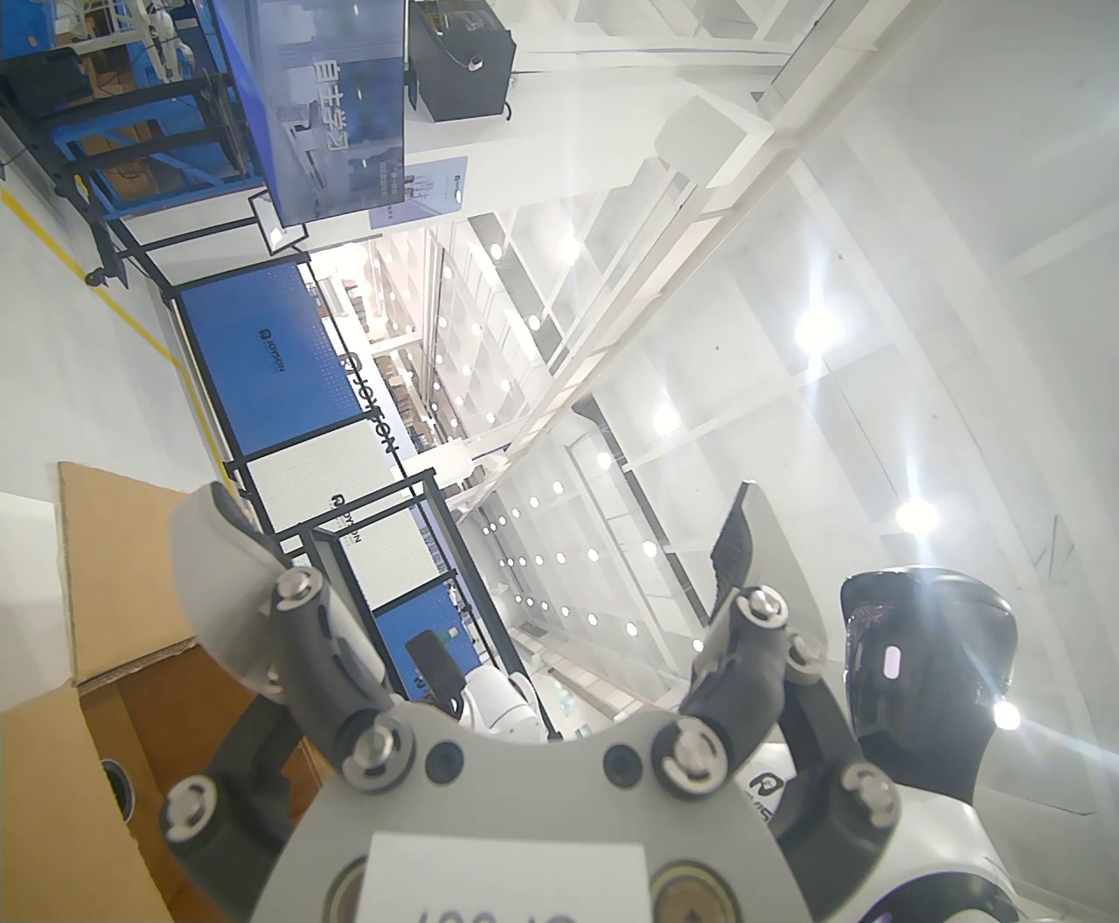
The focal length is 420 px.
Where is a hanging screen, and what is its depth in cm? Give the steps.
Pixel: (323, 106)
Endpoints: (246, 112), (402, 112)
Apparent size = 402 − 246 = 156 px
Real size ≈ 81.1 cm
Distance = focal length × real size ÷ apparent size = 420 × 81.1 ÷ 156 = 218.3 cm
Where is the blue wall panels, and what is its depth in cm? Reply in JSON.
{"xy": [263, 368], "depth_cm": 300.8}
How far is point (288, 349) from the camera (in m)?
3.101
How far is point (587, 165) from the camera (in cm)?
397.6
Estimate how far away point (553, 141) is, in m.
3.507
